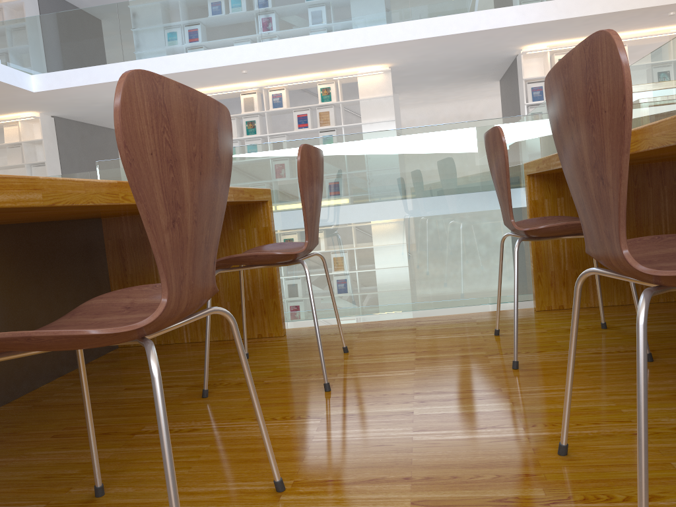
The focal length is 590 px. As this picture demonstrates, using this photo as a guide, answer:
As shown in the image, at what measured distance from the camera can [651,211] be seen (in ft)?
7.55

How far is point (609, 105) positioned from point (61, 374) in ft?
6.61

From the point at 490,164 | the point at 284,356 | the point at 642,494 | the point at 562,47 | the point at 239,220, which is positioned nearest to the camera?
the point at 642,494

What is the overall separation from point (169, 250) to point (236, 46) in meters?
6.92

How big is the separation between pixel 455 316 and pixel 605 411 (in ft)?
3.82

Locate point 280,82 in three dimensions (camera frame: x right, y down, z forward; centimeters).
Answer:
(-83, -246, 839)

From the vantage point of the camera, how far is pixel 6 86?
721 cm

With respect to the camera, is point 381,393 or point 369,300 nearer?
point 381,393

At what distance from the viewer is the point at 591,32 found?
7.32 meters

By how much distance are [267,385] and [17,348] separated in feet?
3.57

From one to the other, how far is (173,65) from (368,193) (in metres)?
5.67

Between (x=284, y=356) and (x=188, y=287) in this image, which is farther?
(x=284, y=356)

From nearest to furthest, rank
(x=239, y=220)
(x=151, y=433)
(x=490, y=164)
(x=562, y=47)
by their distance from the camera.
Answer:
(x=151, y=433) → (x=490, y=164) → (x=239, y=220) → (x=562, y=47)

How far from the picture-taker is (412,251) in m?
2.46

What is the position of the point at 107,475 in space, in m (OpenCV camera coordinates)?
(-0.48, 0.46, 1.22)

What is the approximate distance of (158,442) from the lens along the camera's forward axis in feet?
4.52

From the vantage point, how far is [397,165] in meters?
2.44

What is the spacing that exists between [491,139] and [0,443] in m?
1.56

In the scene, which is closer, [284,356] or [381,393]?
[381,393]

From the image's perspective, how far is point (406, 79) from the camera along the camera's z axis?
9.09 m

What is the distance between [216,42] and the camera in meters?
7.26

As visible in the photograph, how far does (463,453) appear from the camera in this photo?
3.81 ft

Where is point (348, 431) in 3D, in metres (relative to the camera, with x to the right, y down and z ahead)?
(0.02, 0.40, 1.33)
